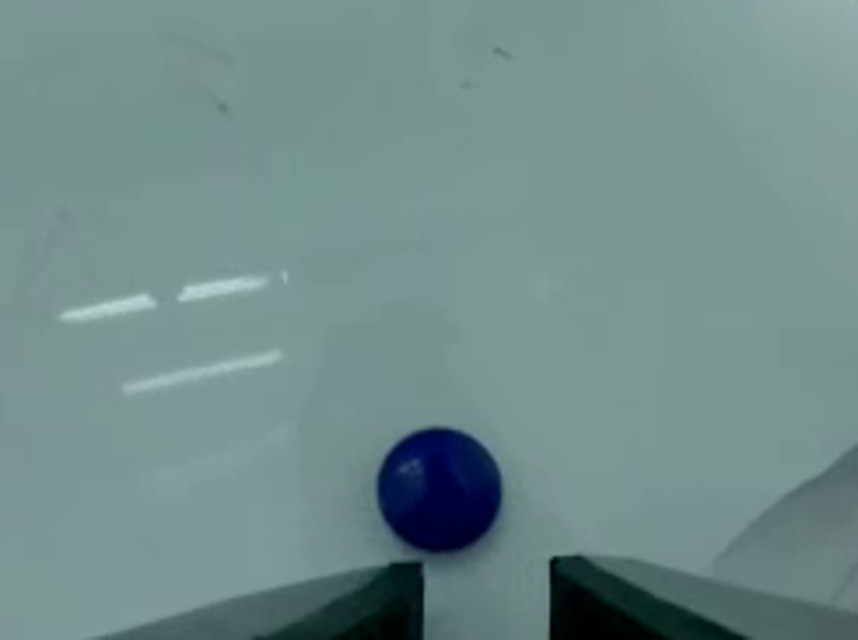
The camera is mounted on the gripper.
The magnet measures 28 millimeters across.
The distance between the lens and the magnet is 114 millimeters.
